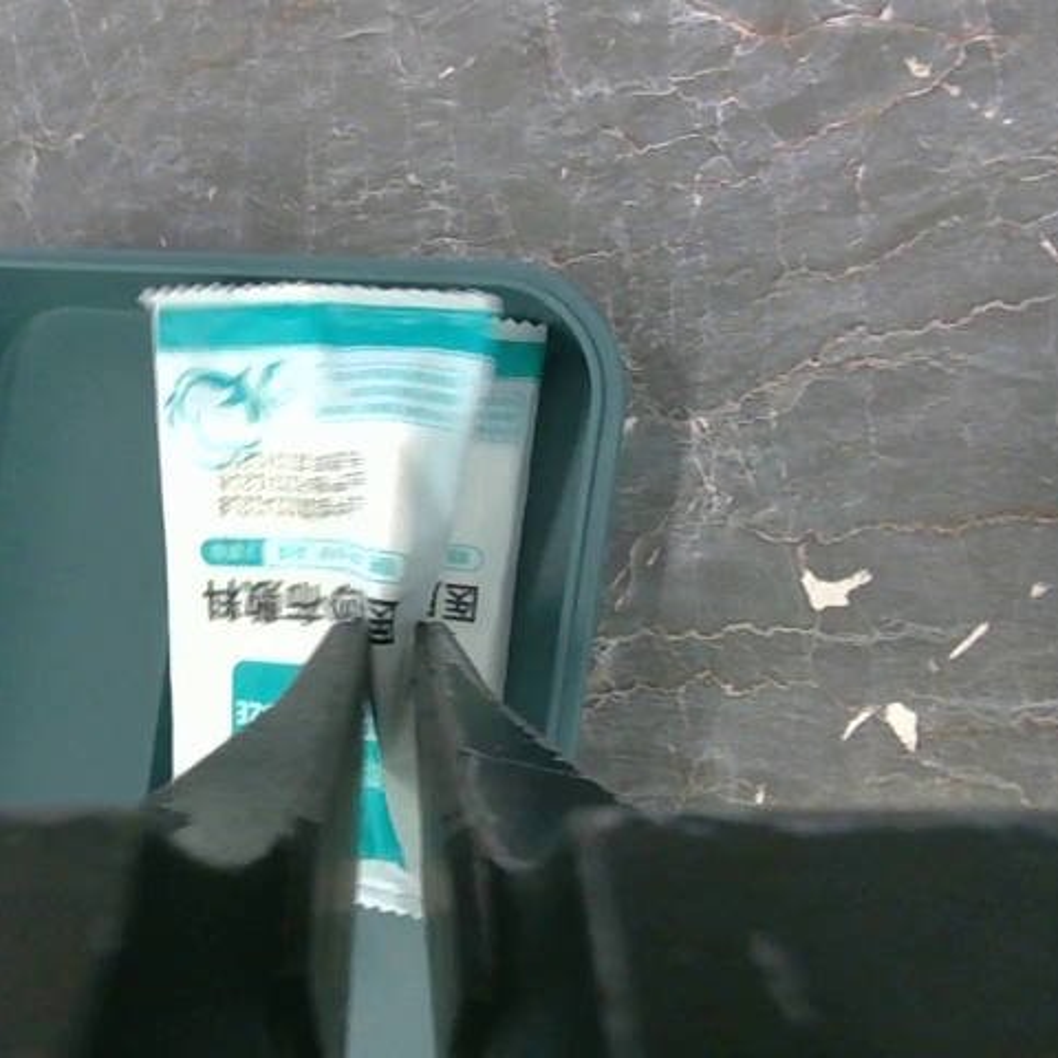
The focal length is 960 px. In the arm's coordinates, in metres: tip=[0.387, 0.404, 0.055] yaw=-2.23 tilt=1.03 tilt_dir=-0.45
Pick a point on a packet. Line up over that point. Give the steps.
Packet: pixel (322, 380)
Spot straight below the gripper: (388, 639)
Error right in the image ≈ -0.007 m
Error up in the image ≈ 0.040 m
Image right, in the arm's axes = (cos(yaw), sin(yaw)) = (cos(-2.23), sin(-2.23)) = (-0.612, -0.790)
Image up, in the arm's axes = (-sin(yaw), cos(yaw)) = (0.790, -0.612)
Move = error right × image right + error up × image up = -0.007 × (-0.612, -0.790) + 0.040 × (0.790, -0.612) = (0.036, -0.019) m
Goal = tip + move = (0.387, 0.404) + (0.036, -0.019) = (0.423, 0.385) m
Distance to move = √(0.036² + (-0.019)²) = 0.041 m
Lined up before the move (within 0.02 m)? 0.041 ≥ 0.02, so no
